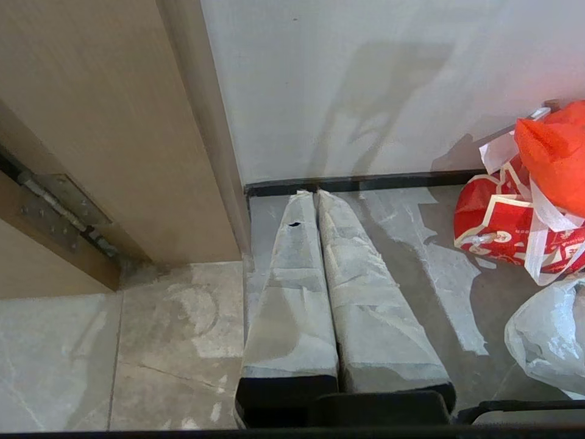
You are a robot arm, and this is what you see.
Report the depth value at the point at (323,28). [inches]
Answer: around 20.3 inches
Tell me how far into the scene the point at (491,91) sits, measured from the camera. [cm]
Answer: around 64.5 centimeters
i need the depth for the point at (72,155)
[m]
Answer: around 0.454 meters
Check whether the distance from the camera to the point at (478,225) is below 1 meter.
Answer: yes
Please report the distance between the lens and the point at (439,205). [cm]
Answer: around 87.6 centimeters
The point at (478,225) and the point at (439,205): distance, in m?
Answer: around 0.129 meters
